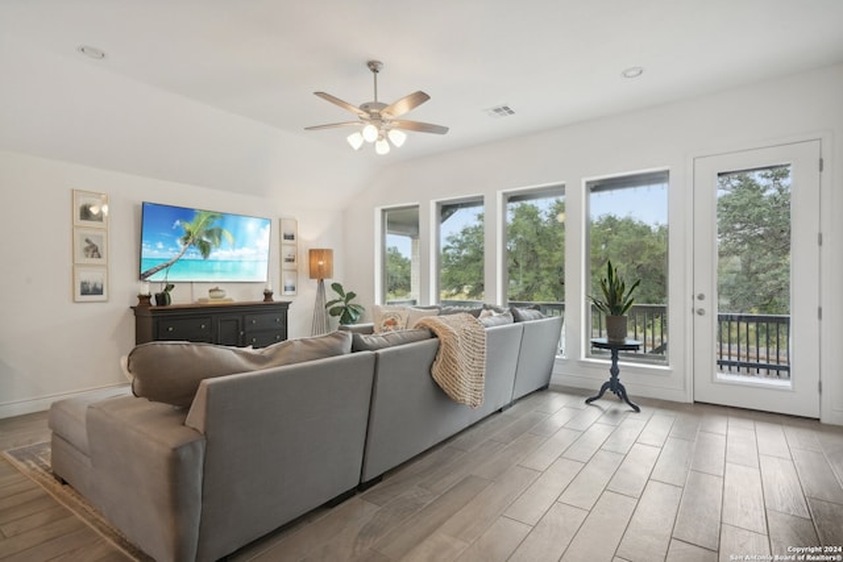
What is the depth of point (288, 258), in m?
5.95
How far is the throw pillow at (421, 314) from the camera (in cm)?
452.3
